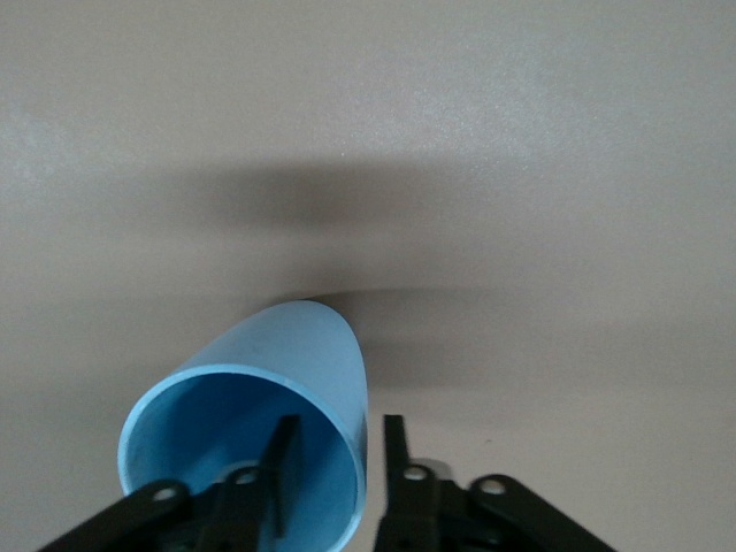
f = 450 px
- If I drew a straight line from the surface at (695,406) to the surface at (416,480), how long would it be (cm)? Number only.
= 20.2
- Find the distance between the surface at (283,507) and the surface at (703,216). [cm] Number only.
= 22.4
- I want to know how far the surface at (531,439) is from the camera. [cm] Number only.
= 24.6
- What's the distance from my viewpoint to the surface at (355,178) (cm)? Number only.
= 21.6
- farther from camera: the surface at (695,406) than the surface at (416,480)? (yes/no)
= Yes.
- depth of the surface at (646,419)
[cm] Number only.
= 23.8
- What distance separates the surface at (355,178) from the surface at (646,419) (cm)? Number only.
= 20.1
